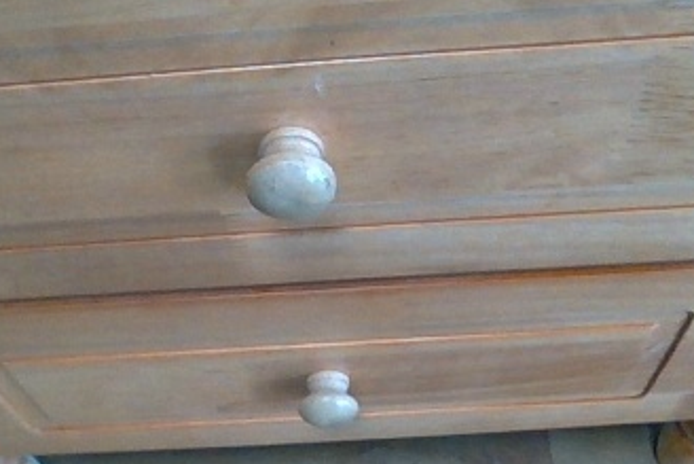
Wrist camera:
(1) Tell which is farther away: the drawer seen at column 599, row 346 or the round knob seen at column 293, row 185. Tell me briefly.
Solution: That would be the drawer.
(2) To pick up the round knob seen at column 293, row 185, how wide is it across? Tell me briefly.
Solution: Just about 0.9 in.
